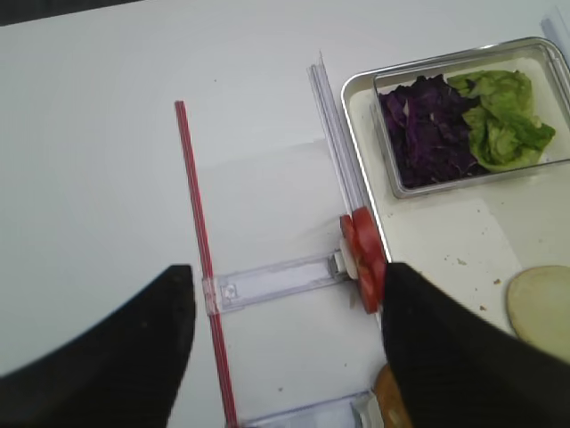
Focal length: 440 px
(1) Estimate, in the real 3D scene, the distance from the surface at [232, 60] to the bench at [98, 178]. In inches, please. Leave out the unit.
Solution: 8.1
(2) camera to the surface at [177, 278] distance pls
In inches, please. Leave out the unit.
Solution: 4.1
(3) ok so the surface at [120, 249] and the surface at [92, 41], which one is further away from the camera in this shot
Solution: surface at [92, 41]
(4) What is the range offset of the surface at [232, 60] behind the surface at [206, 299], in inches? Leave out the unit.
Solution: 3.0
